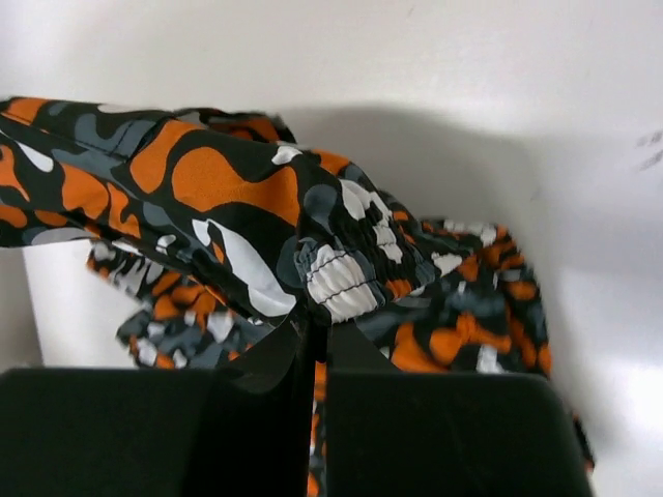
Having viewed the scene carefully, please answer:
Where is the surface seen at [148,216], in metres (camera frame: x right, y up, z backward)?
(-0.080, 0.014, -0.167)

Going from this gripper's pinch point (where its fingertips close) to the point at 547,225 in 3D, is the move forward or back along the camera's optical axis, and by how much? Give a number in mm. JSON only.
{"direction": "forward", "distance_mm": 80}

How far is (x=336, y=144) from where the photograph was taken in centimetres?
29.2

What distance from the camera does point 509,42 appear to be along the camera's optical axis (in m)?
0.220

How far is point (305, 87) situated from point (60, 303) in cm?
56.7

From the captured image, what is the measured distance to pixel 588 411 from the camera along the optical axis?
0.786ft

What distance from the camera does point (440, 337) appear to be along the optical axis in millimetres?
242

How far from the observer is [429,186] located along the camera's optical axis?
26.2 centimetres

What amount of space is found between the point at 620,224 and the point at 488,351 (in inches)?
3.94

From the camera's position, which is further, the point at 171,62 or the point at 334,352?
the point at 171,62

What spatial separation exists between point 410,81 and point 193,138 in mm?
155

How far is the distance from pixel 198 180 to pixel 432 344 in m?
0.164

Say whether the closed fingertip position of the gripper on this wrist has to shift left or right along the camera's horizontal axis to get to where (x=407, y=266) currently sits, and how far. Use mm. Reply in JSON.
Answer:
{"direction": "right", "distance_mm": 32}

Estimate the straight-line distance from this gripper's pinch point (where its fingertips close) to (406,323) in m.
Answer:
0.113

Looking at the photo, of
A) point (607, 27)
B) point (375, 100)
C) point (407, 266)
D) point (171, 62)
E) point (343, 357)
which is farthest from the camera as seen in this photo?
point (171, 62)

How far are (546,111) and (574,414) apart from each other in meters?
0.184

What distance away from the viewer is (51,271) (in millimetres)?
616

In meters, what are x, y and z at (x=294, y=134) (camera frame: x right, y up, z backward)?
(-0.034, 0.090, -0.309)

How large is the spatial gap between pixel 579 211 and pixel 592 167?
25 mm

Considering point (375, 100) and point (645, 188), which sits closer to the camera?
point (645, 188)

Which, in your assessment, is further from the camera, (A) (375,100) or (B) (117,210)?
(A) (375,100)

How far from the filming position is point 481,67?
0.755 feet

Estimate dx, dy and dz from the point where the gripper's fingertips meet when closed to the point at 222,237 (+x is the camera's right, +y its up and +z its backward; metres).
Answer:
(-0.037, 0.024, 0.003)

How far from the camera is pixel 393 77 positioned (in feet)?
0.849

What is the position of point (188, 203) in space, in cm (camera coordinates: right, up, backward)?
(-5.7, 1.8, -15.1)

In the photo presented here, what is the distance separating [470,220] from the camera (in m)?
0.252

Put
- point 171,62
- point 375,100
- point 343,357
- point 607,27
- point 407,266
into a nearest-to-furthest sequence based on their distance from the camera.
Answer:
1. point 343,357
2. point 407,266
3. point 607,27
4. point 375,100
5. point 171,62
